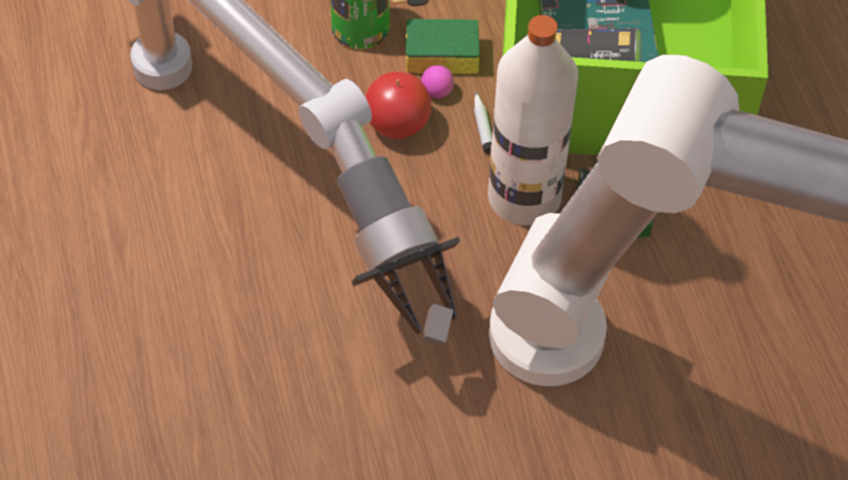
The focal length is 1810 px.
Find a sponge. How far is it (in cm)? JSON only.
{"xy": [442, 45], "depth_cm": 224.1}
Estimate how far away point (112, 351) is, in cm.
203.8
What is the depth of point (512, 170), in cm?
205.8
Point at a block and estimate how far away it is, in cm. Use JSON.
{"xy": [437, 325], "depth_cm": 195.3}
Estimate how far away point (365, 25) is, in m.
2.24
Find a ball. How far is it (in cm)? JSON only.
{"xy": [438, 81], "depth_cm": 221.3}
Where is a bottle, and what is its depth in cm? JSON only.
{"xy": [532, 125], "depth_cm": 197.8}
